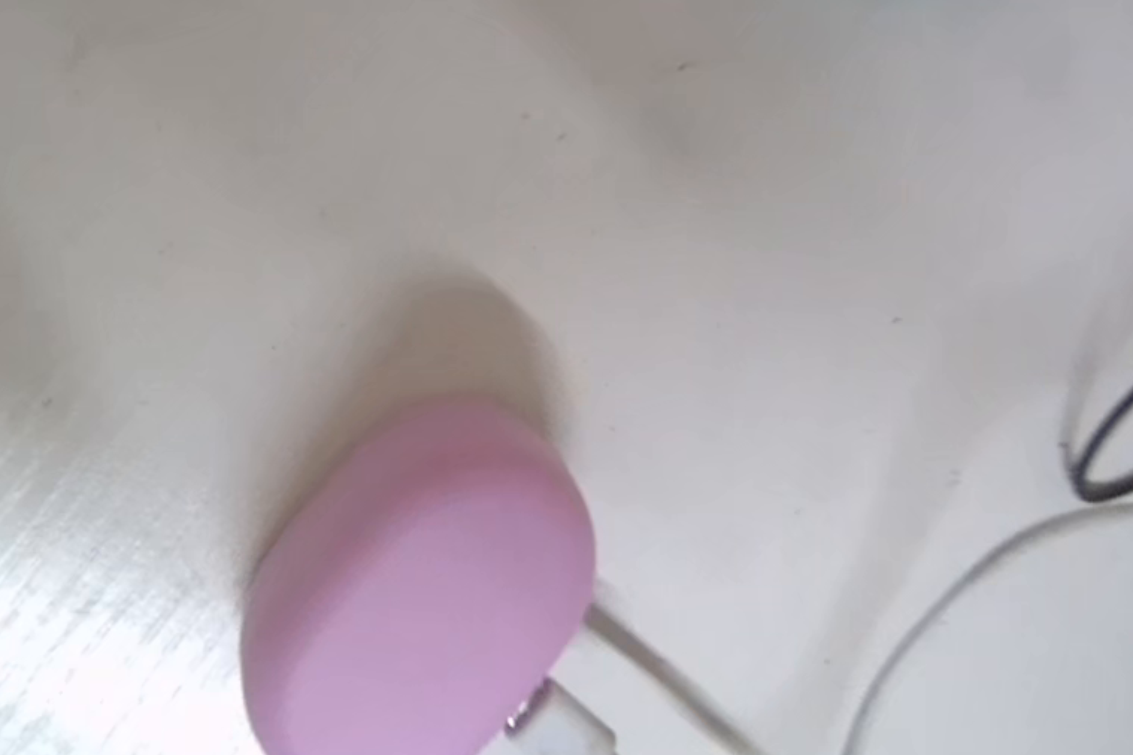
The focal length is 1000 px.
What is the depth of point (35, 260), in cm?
13.6
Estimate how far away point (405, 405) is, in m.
0.157
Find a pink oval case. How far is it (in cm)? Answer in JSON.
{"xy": [421, 590], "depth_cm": 14.7}
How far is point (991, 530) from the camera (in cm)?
20.3
